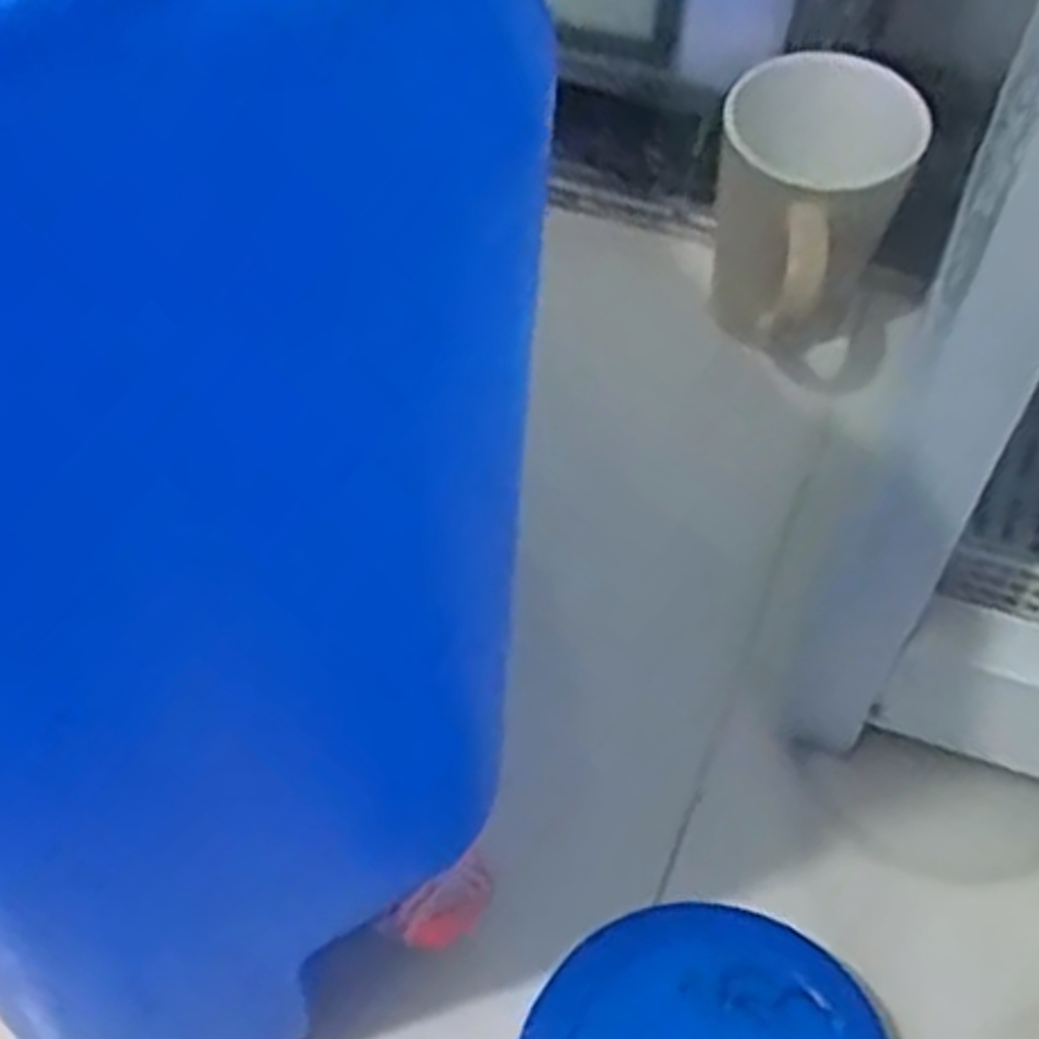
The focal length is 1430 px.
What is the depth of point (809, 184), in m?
0.559
